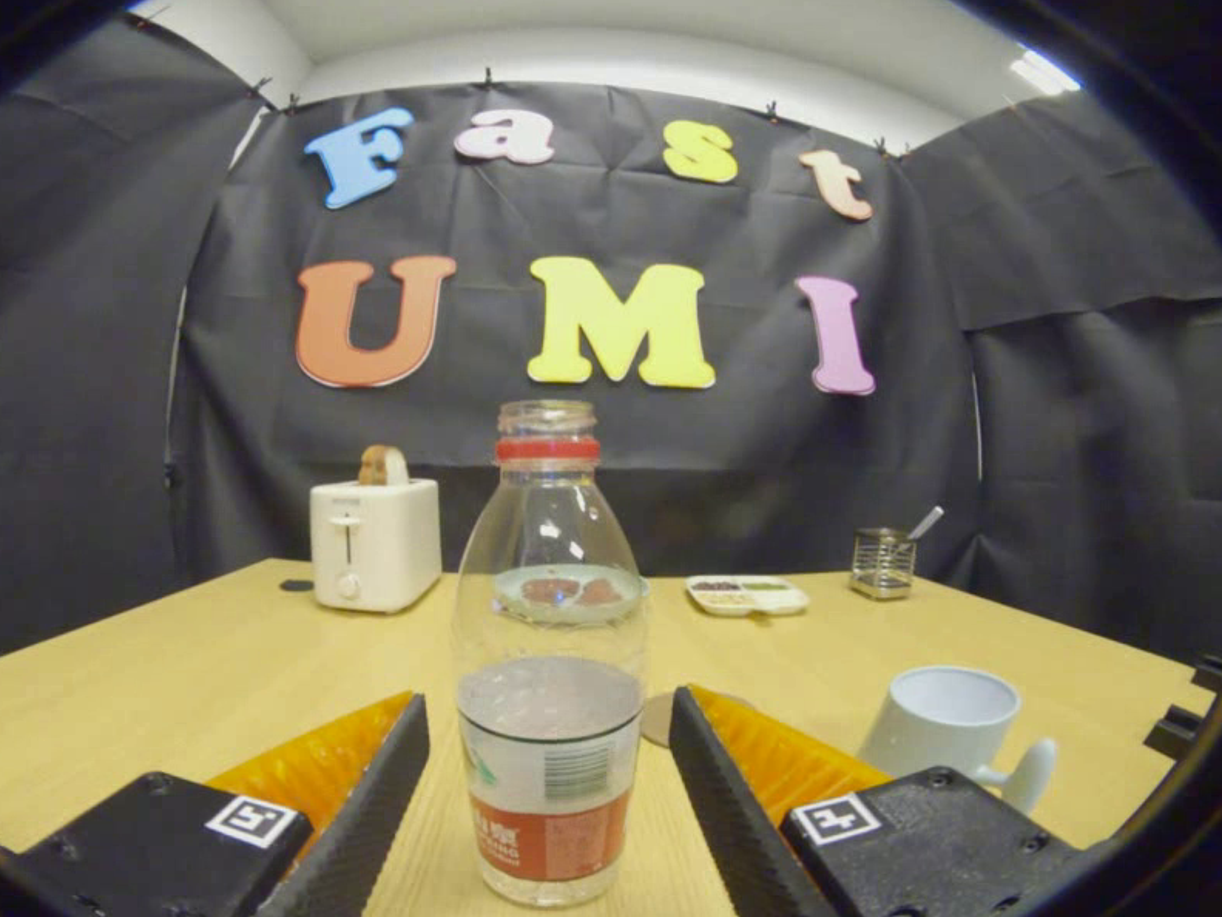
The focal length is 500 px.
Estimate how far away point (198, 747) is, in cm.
21.8
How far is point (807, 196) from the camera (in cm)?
87.2
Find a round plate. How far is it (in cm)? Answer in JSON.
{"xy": [528, 609], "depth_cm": 14.0}
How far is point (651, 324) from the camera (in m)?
0.889
